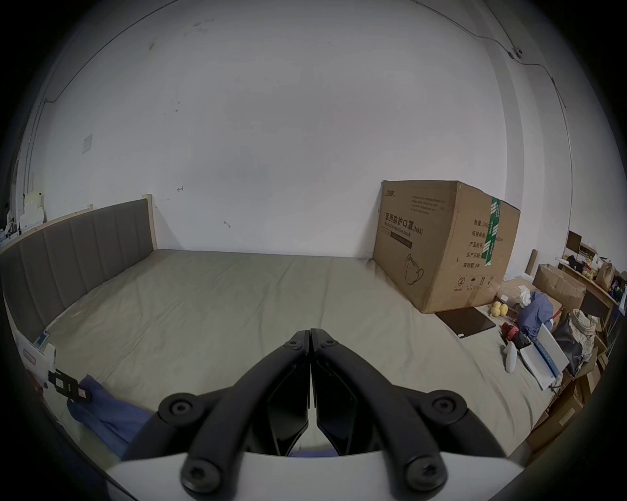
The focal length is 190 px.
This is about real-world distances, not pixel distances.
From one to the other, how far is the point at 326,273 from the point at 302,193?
0.466 metres

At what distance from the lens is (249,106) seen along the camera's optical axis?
81.0cm

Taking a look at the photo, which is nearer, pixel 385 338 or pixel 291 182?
pixel 385 338

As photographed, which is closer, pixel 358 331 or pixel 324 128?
pixel 358 331

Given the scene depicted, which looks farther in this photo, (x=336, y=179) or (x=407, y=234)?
(x=336, y=179)

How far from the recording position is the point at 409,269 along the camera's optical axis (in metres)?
0.736

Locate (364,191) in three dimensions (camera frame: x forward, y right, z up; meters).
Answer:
(1.035, 0.299, 0.351)

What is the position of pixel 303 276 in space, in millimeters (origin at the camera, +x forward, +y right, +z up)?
(836, -47, -117)

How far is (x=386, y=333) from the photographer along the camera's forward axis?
50.5cm

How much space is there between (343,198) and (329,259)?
36.2 centimetres

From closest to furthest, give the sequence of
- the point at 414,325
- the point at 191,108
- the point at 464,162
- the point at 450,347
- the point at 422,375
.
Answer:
the point at 422,375 < the point at 450,347 < the point at 414,325 < the point at 191,108 < the point at 464,162

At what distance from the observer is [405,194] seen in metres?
0.787

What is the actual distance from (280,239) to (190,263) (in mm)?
533

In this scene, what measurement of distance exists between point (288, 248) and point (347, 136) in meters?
0.748

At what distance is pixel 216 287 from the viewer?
0.665 meters

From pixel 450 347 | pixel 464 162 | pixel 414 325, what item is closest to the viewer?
pixel 450 347

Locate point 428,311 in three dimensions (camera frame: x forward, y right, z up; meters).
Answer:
(0.605, 0.442, -0.235)

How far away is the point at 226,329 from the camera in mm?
462

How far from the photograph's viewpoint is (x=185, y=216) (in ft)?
3.214

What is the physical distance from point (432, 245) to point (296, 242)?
2.424ft

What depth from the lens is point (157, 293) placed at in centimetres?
55.2

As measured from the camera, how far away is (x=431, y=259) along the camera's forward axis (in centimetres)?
59.6

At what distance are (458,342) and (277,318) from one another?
0.598m
